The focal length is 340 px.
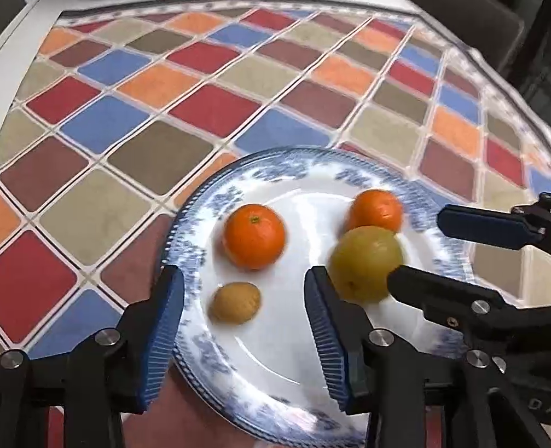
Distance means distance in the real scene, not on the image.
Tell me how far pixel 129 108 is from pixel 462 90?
44.4cm

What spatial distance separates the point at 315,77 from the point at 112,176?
0.810ft

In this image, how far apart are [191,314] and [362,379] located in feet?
0.430

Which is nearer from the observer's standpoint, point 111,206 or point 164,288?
point 164,288

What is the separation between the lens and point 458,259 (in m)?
0.229

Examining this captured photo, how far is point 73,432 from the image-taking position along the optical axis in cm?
4.9

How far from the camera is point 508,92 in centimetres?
45.1

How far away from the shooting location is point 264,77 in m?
0.342

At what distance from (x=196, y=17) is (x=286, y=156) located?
31.6 centimetres

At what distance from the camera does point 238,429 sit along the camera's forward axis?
163 mm

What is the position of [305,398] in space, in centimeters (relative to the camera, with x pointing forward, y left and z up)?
(17.1, -1.9, -9.8)

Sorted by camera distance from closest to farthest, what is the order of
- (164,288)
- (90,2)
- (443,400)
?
(443,400), (164,288), (90,2)

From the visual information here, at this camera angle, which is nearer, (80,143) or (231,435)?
(231,435)

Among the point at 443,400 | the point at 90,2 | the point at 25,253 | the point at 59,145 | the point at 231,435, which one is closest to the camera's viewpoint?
the point at 443,400

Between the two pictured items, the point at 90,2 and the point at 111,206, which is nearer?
the point at 111,206

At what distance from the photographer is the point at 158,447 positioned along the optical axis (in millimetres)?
149

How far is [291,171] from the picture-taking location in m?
0.257

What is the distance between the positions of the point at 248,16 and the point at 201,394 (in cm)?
48.5

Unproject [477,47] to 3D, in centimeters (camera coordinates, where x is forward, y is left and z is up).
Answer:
(54.9, -44.4, 35.6)

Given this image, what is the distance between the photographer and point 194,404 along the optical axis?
0.548ft

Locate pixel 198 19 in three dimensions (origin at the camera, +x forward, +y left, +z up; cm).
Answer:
(41.2, 10.6, 29.3)

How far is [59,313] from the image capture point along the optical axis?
17.8cm

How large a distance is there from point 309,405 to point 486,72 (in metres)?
0.603
